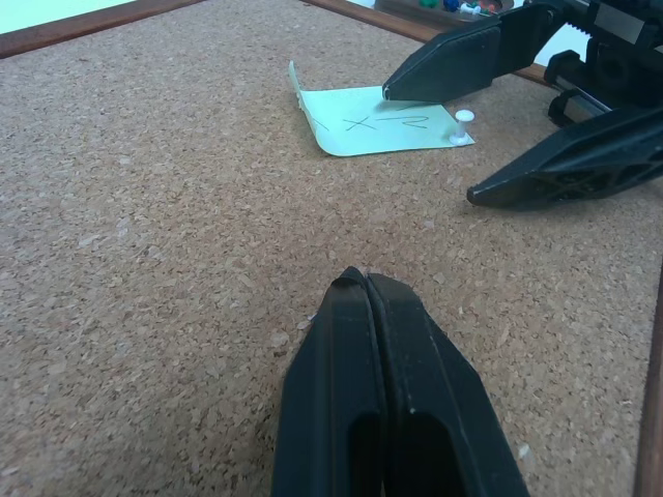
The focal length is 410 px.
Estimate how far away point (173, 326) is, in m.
0.097
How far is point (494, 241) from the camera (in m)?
0.127
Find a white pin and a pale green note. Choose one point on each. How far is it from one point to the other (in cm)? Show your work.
White pin: pixel (459, 139), depth ≈ 16.3 cm
Pale green note: pixel (353, 121), depth ≈ 16.4 cm
Difference across the image ≈ 4.3 cm
Depth difference = 16.4 - 16.3 = 0.1 cm
Distance = √(difference across the image² + depth difference²) = √(4.3² + 0.1²) = 4.3 cm
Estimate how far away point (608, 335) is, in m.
0.108
